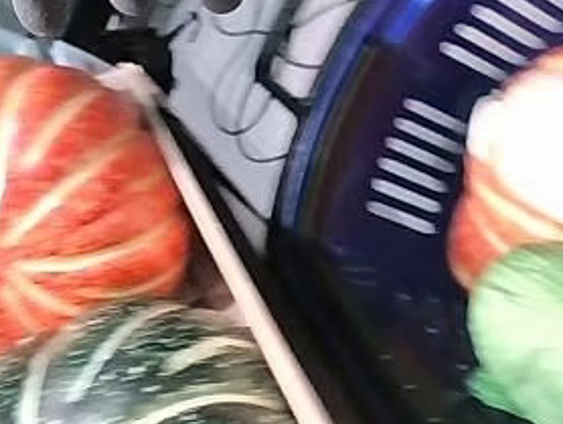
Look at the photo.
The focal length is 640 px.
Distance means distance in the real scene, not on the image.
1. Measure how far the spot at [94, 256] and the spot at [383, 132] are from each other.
Taking depth into account, the spot at [94, 256] and the spot at [383, 132] are 0.209 m apart.
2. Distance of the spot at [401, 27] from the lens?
The camera is separated from the spot at [401, 27] by 0.413 m.
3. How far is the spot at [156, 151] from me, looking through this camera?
The camera's distance to the spot at [156, 151] comes out to 0.416 m.
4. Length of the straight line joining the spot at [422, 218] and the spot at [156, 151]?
From the spot at [422, 218] to the spot at [156, 151] it is 0.191 m.
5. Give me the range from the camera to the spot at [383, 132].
The spot at [383, 132] lies at roughly 0.444 m from the camera.
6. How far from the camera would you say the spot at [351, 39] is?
The z-distance from the camera to the spot at [351, 39] is 0.413 m.
